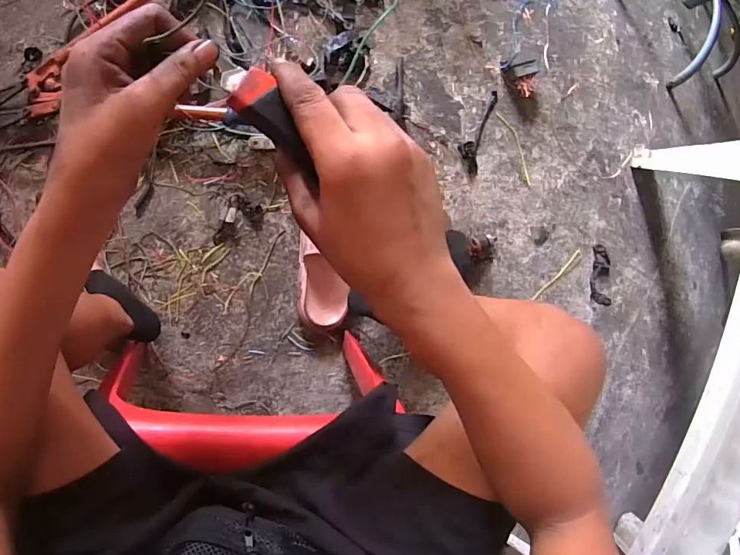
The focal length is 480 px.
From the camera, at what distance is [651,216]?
1.069 meters

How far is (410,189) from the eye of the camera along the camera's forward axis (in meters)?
0.240

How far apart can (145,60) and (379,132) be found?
0.420ft

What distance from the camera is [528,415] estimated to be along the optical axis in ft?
0.861

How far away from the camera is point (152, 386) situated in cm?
76.2

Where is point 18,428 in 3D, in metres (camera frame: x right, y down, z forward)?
(-0.210, 0.100, 0.224)

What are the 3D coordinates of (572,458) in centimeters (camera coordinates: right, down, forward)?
(13.3, 11.5, 26.8)

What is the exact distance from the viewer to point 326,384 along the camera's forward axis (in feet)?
2.829

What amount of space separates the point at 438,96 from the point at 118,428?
0.781 metres

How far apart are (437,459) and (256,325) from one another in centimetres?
52.8

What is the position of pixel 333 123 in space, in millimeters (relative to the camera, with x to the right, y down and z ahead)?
(-17, -76, 227)

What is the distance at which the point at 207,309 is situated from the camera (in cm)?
78.6

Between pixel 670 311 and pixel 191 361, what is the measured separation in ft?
3.971

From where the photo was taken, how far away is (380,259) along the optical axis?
24.2 cm

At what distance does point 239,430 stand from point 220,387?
426mm

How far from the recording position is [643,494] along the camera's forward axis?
1.245m

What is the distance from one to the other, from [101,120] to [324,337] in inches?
26.94

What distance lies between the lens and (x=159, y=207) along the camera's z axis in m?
0.744
